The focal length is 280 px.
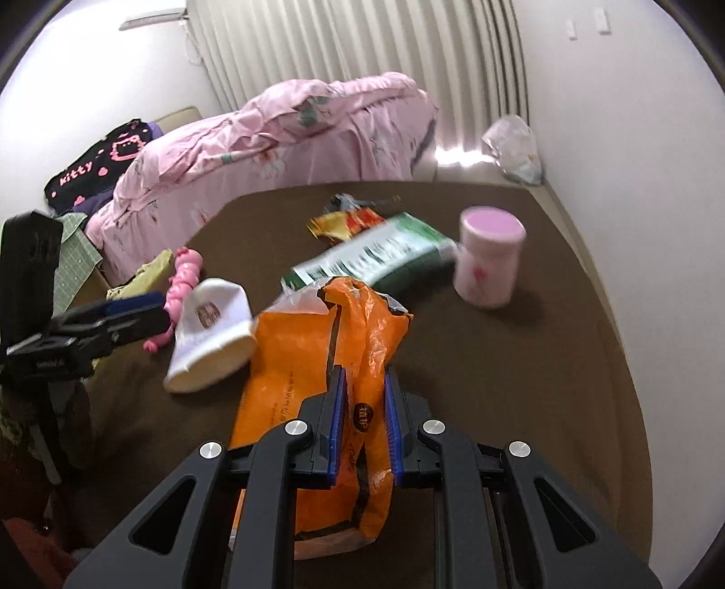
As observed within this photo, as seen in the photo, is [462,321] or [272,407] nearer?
[272,407]

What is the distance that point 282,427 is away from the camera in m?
0.074

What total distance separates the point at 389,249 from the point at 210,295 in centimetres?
16.0

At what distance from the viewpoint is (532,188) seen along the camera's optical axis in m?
1.333

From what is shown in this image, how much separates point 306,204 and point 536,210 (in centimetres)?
34.4

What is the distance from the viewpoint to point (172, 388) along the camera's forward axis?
0.588 feet

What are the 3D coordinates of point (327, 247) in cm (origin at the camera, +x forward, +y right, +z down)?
(30.6, -4.0, -6.4)

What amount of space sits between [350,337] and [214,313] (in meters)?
0.146

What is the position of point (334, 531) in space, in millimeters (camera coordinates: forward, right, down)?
(79, -11, 84)

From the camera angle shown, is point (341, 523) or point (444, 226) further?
point (444, 226)

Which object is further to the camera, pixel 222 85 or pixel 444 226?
pixel 222 85

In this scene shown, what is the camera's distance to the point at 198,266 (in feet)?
0.956

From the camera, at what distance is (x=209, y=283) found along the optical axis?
0.709 ft

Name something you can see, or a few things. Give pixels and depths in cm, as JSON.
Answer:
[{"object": "brown cloth-covered table", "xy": [567, 363], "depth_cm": 16.4}, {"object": "crinkled orange plastic snack wrapper", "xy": [317, 363], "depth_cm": 13.7}]

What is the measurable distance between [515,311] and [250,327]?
20.3cm

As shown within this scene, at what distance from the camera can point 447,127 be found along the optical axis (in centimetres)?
177.8

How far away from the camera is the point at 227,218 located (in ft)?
1.402

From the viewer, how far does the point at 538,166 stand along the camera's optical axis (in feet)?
4.268
